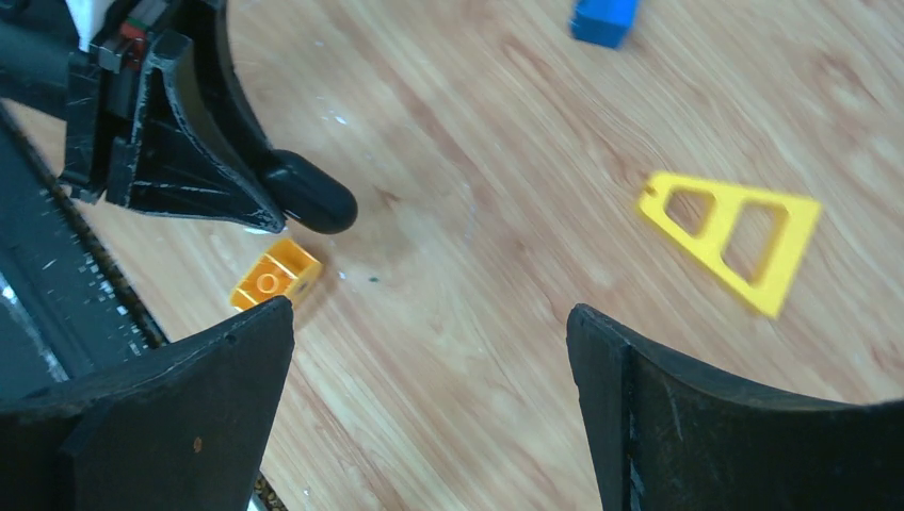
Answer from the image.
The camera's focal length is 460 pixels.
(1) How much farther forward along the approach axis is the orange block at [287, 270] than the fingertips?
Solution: Roughly 10.9 cm
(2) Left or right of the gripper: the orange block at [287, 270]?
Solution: Left
